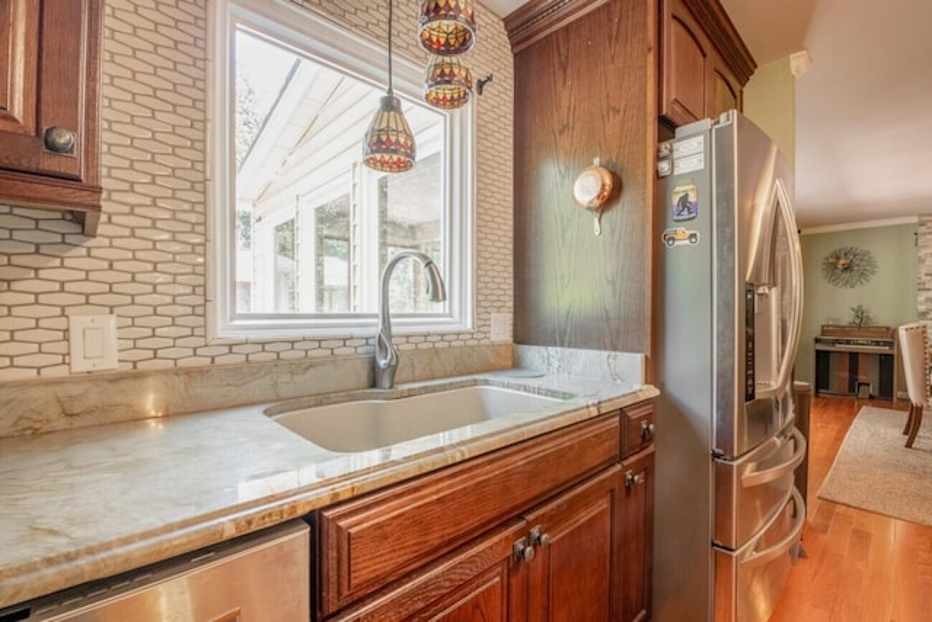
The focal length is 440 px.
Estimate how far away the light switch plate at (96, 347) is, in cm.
95.0
